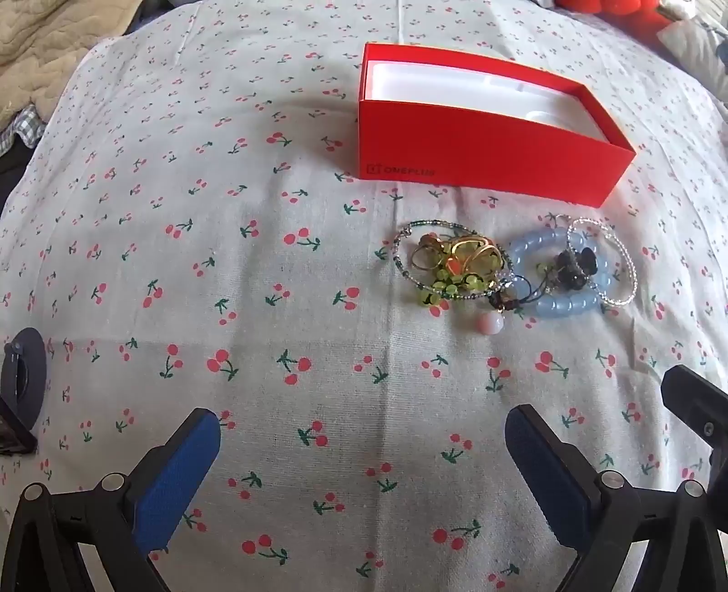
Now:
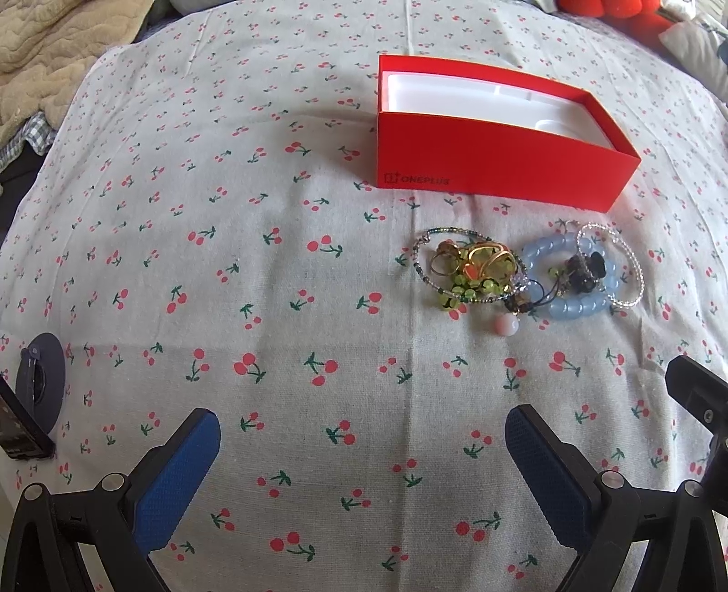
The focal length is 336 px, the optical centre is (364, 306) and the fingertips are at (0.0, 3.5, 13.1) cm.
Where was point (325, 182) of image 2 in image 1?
[305, 173]
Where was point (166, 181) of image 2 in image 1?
[147, 173]
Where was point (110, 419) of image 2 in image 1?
[87, 415]
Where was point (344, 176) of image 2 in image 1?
[325, 167]
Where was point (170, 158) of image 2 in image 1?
[152, 150]
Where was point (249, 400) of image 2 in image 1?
[221, 398]
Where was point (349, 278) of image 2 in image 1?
[326, 272]
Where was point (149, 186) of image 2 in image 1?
[131, 178]
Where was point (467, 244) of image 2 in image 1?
[451, 237]
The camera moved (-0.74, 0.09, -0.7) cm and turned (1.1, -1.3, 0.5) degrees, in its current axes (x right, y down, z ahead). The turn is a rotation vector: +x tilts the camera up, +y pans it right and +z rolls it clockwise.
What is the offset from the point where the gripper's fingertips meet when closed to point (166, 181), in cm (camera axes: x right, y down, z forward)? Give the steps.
Same point in image 1: (147, 173)
Lens distortion: too large to triangulate
Depth by eye ≈ 21.8 cm
Right of the camera ≈ -15.7 cm
Down from the camera ≈ -9.9 cm
Offset = (right, down, depth) − fingertips = (-15.7, -9.9, 21.8) − (0.0, 3.5, 13.1) = (-15.7, -13.4, 8.7) cm
Between the fingers? no
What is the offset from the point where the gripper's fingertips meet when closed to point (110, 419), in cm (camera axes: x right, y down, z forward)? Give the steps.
Same point in image 1: (87, 415)
Lens distortion: too large to triangulate
Depth by eye ≈ 14.2 cm
Right of the camera ≈ -14.4 cm
Down from the camera ≈ 6.4 cm
Offset = (right, down, depth) − fingertips = (-14.4, 6.4, 14.2) − (0.0, 3.5, 13.1) = (-14.4, 2.9, 1.1) cm
Between the fingers? no
